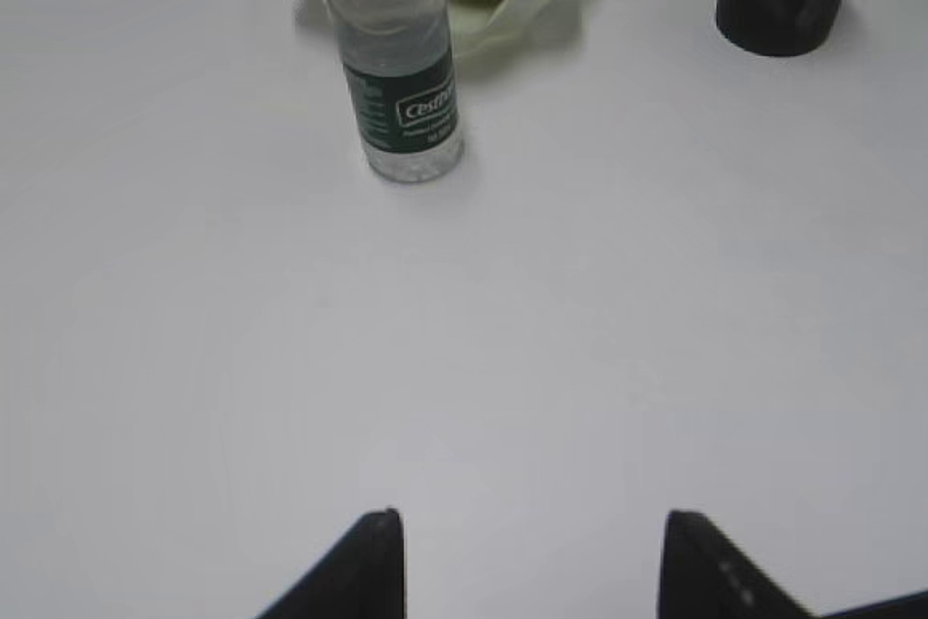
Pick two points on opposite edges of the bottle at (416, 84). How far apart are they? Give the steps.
Actual span ≈ 5.5 cm
Endpoints: (351, 93), (454, 80)
Span in the image = √((454 − 351)² + (93 − 80)²) = 104 px
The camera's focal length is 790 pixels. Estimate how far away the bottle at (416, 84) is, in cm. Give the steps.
Distance = focal length × actual span ÷ span in the image = 790 × 5.5 ÷ 104 = 41.8 cm
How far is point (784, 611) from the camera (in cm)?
8.8
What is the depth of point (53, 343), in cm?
40.6
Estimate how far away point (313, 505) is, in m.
0.358
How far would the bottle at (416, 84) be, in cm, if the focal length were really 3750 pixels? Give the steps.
Distance = focal length × actual span ÷ span in the image = 3750 × 5.5 ÷ 104 = 198.3 cm
